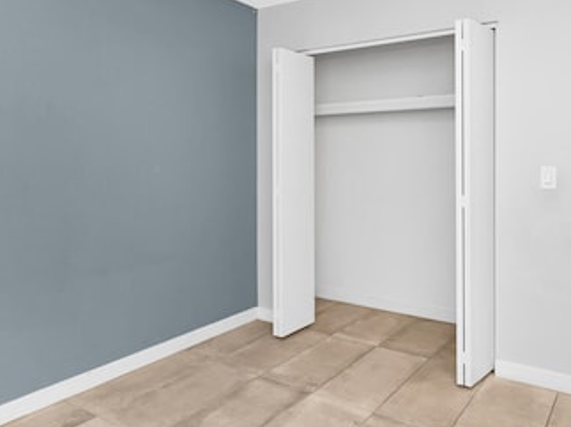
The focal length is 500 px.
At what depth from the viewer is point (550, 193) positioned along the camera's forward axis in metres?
2.82

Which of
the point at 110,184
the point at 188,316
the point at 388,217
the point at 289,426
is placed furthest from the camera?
the point at 388,217

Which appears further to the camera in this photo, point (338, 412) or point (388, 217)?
point (388, 217)

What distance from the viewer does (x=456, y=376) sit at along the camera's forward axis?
298 cm

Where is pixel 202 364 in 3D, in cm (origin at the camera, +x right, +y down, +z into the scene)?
(-53, 96, 331)

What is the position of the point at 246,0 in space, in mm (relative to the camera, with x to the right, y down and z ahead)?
(-303, -1694, 3812)

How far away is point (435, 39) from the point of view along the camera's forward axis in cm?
378

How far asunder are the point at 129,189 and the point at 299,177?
1.26 metres

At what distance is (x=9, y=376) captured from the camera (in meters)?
2.64

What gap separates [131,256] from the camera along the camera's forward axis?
319cm

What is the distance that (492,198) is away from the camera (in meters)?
3.04

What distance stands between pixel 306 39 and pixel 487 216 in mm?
1898

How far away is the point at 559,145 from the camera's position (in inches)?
109

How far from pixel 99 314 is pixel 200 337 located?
34.0 inches

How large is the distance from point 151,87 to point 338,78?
5.93 ft

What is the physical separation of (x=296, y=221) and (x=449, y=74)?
65.6 inches

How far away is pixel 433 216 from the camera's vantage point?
402cm

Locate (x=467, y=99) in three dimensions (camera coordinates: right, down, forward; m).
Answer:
(1.05, -0.66, 2.75)

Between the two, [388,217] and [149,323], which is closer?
[149,323]

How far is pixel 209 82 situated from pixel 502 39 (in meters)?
2.02

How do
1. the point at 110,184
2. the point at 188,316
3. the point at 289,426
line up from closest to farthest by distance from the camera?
the point at 289,426
the point at 110,184
the point at 188,316

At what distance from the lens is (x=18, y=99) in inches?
101
